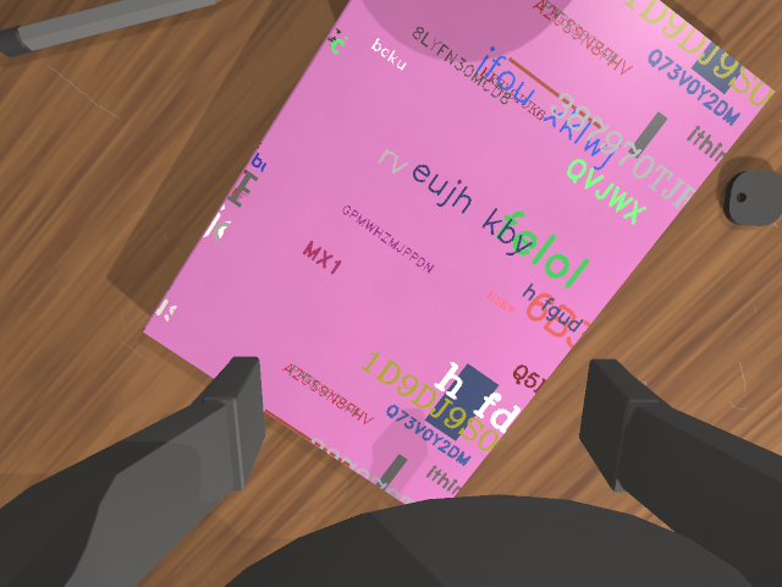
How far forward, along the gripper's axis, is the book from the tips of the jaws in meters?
0.078 metres
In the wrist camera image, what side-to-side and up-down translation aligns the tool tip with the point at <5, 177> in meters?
left 0.171 metres, then up 0.049 metres
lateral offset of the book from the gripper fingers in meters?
right 0.016 metres
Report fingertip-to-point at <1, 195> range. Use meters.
0.204 metres
